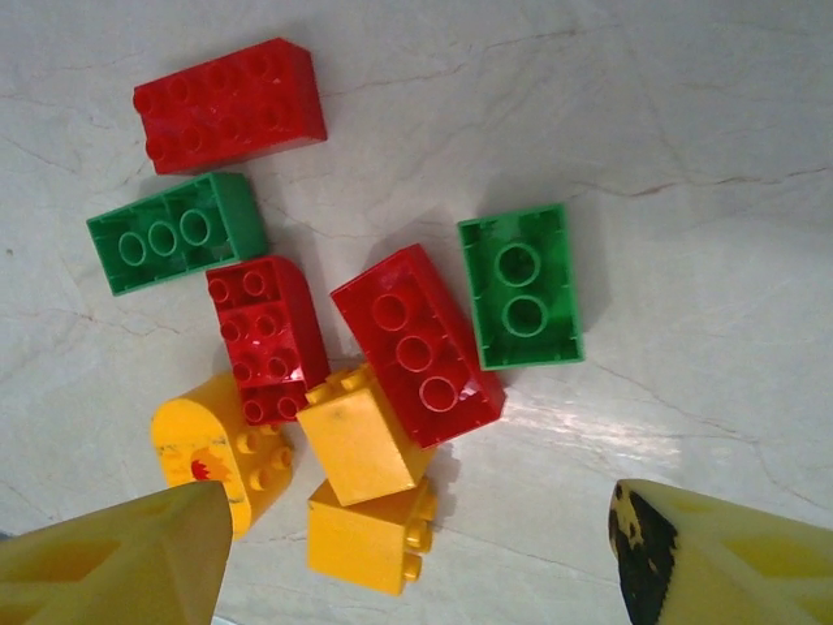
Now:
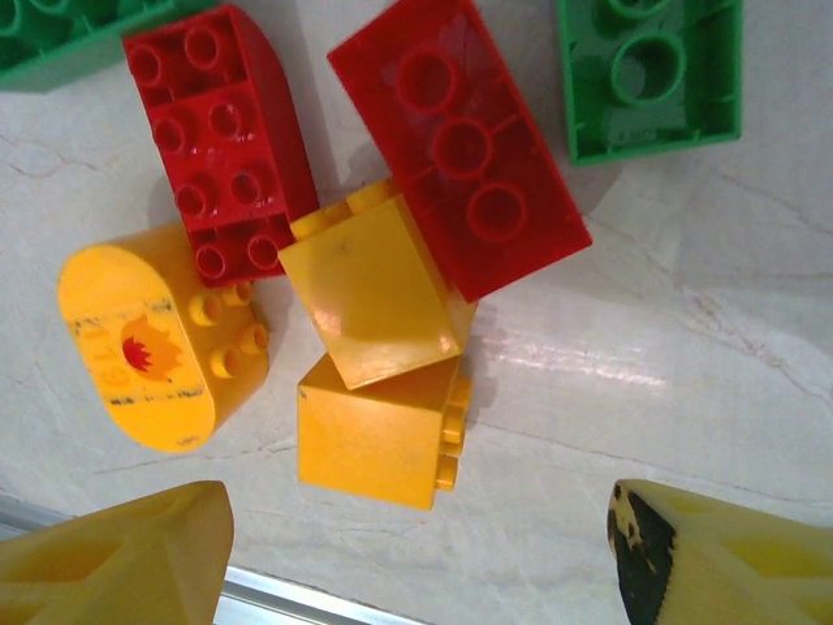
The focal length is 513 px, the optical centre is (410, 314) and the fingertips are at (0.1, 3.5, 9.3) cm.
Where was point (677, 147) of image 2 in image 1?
[547, 363]
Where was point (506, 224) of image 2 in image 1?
[445, 401]
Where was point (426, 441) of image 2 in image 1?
[394, 545]
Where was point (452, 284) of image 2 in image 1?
[412, 436]
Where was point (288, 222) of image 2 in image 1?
[305, 389]
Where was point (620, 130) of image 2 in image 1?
[511, 351]
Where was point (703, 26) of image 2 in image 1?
[557, 295]
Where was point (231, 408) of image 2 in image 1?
[264, 507]
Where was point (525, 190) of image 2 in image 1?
[455, 381]
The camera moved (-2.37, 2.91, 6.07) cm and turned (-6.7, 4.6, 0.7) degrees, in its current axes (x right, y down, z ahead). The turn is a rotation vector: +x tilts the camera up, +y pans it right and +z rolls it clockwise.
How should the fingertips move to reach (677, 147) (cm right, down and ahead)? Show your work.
Match in image 1: (547, 363)
Lens distortion: small
Corrected for the turn = (547, 363) rotated by (6.7, -4.6, -0.7) degrees = (503, 301)
Parallax in x = 503 - 677 = -174 px
Pixels from centre = 503 - 410 = 93 px
Depth = (focal length * move right - pixels from centre * move ahead) / parallax = (513 * (-2.37) - 93 * 6.07) / (-174) = (-1215.81 - 564.51) / (-174) = -1780.32 / (-174) = 10.2 cm
Right of the camera = (x - centre x) * depth / focal length = (677 - 410) * 10.2 / 513 = 5.3 cm
Down from the camera = (y - centre y) * depth / focal length = (147 - 314) * 10.2 / 513 = -3.3 cm
Offset = (right, down, depth) - fingertips = (5.3, -3.3, 10.2) - (0.1, 3.5, 9.3) = (5.2, -6.8, 0.9) cm
Between the fingers? no
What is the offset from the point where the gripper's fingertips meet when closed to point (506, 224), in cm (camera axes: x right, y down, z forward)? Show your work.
Match in image 1: (445, 401)
Lens distortion: small
Corrected for the turn = (445, 401) rotated by (6.7, -4.6, -0.7) degrees = (404, 340)
Parallax in y = 340 - 224 = 116 px
Pixels from centre = 340 - 314 = 26 px
Depth = (focal length * move down - pixels from centre * move ahead) / parallax = (513 * 2.91 - 26 * 6.07) / 116 = (1492.83 - 157.82) / 116 = 1335.01 / 116 = 11.5 cm
Right of the camera = (x - centre x) * depth / focal length = (506 - 410) * 11.5 / 513 = 2.2 cm
Down from the camera = (y - centre y) * depth / focal length = (224 - 314) * 11.5 / 513 = -2.0 cm
Offset = (right, down, depth) - fingertips = (2.2, -2.0, 11.5) - (0.1, 3.5, 9.3) = (2.1, -5.5, 2.2) cm
Between the fingers? no
